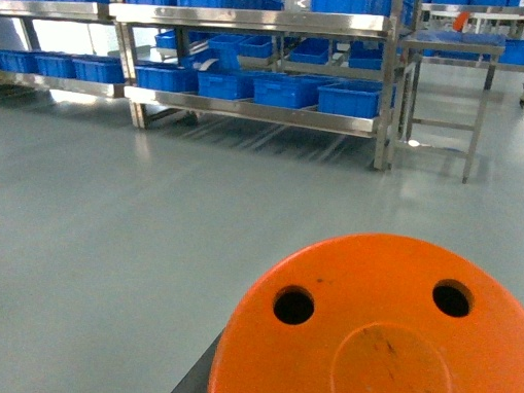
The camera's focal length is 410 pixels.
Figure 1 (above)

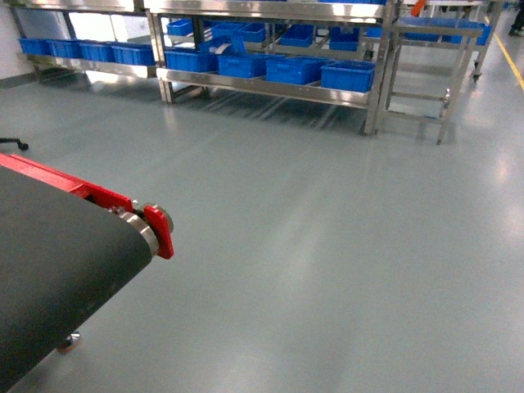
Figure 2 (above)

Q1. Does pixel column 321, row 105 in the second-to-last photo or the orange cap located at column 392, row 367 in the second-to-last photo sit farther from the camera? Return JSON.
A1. {"estimate": "pixel column 321, row 105 in the second-to-last photo"}

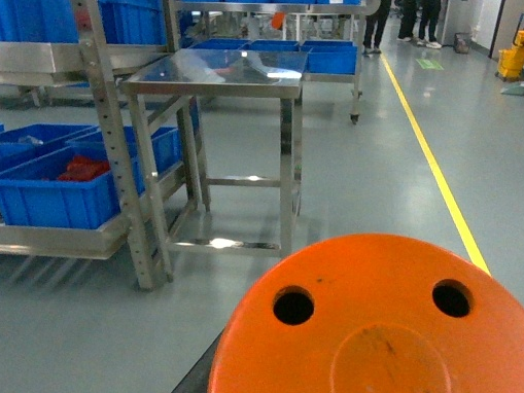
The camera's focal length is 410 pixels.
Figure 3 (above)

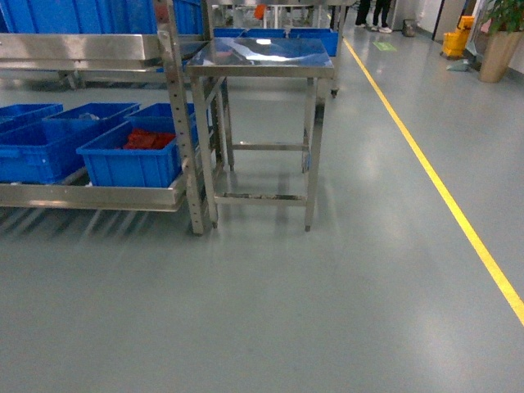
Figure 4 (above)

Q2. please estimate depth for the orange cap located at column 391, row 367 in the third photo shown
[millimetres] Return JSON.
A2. {"estimate_mm": 69}

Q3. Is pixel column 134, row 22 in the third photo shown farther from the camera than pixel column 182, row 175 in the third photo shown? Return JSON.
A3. {"estimate": false}

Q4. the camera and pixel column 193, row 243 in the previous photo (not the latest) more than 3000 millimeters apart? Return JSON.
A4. {"estimate": false}

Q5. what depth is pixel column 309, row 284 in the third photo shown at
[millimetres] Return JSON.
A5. {"estimate_mm": 81}

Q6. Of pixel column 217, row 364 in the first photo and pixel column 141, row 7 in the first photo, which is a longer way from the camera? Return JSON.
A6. {"estimate": "pixel column 141, row 7 in the first photo"}

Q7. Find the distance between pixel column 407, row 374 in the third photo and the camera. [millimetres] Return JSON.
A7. {"estimate_mm": 68}

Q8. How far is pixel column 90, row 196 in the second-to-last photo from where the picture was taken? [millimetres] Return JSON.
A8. {"estimate_mm": 1334}

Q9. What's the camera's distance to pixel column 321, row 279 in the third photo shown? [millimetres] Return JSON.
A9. {"estimate_mm": 81}

